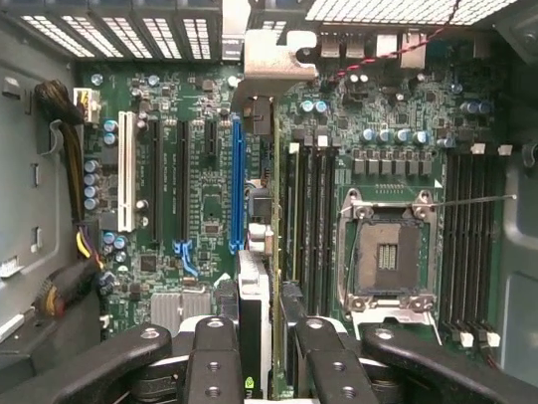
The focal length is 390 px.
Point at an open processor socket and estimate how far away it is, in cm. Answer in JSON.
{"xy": [384, 254], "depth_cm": 30.0}
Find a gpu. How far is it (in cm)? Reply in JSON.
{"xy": [259, 301], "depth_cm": 13.0}
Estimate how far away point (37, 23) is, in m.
0.20
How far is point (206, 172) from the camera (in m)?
0.29
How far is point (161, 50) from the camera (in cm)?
25.7
